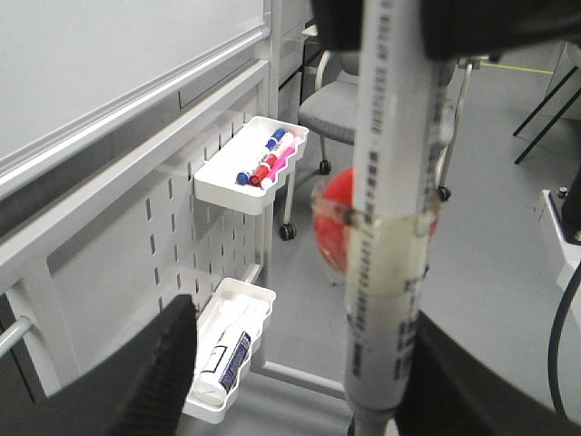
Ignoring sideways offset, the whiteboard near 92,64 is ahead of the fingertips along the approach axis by 8.8 inches.
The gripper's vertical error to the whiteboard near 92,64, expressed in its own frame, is 2.0 inches up.
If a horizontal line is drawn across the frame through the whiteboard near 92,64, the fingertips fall below it.
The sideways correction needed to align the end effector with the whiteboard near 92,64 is 5.2 inches to the left.
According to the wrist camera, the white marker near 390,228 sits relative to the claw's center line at 1.6 inches up.
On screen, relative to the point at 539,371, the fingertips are higher.
